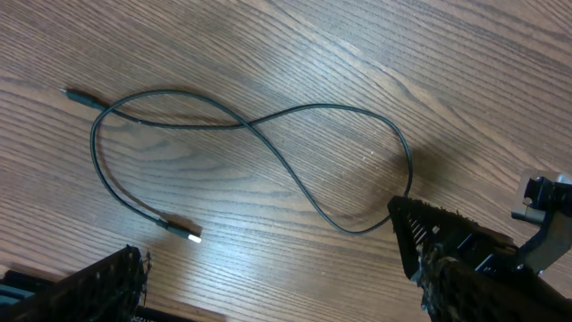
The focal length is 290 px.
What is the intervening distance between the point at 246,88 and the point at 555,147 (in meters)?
0.38

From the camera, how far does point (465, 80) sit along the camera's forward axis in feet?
1.02

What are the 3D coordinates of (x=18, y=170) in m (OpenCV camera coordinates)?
(-0.265, 0.009, 0.283)

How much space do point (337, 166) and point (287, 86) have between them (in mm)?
103

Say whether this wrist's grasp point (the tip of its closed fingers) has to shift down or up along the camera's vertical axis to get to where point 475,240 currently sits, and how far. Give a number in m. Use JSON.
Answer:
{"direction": "down", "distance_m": 0.023}

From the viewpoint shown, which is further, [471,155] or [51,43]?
[471,155]

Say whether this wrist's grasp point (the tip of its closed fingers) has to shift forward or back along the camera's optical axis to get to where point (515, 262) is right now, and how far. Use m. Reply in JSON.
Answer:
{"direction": "forward", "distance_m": 0.108}

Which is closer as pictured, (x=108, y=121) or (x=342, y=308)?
(x=108, y=121)

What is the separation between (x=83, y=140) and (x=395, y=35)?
0.33 m

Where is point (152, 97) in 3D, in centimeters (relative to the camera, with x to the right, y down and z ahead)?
(-12.9, -6.2, 27.8)

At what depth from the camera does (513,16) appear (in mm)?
296

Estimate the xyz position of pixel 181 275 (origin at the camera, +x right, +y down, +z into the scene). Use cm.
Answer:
(-12.4, 13.5, 34.0)

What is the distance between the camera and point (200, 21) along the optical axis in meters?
0.26

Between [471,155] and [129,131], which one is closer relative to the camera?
[129,131]

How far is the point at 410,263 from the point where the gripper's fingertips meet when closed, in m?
0.18

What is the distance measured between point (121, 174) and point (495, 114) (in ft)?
1.36

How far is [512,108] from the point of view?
0.33 m

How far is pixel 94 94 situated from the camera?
271mm

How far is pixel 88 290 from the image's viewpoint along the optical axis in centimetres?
7.1

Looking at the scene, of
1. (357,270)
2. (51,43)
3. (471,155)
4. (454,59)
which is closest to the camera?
(51,43)

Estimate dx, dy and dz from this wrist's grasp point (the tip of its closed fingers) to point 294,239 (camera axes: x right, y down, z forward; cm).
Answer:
(1.0, 5.8, 24.8)

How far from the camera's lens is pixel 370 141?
318mm

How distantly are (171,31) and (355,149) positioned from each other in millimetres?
216

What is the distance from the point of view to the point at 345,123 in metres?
0.31

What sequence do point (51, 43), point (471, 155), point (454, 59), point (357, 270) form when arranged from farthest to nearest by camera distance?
point (357, 270)
point (471, 155)
point (454, 59)
point (51, 43)

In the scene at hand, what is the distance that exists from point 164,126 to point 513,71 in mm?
375

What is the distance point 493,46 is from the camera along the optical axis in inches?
11.91
